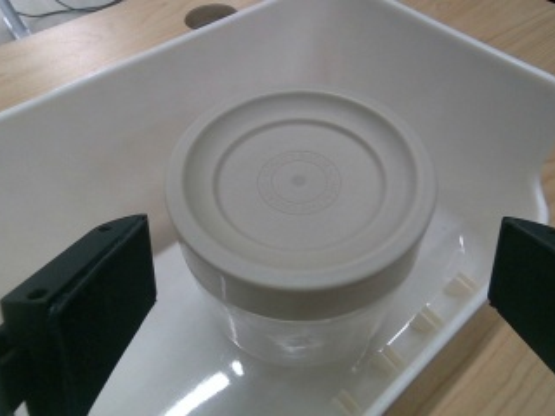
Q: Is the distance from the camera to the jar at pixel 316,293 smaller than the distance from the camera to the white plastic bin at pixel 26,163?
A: Yes
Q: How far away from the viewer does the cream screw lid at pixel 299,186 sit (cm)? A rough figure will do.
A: 11 centimetres
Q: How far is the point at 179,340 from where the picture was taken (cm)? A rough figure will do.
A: 17 centimetres
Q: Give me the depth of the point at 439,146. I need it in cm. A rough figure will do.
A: 18 centimetres
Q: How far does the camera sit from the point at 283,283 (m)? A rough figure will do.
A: 0.09 metres
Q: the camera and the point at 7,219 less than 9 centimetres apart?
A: No
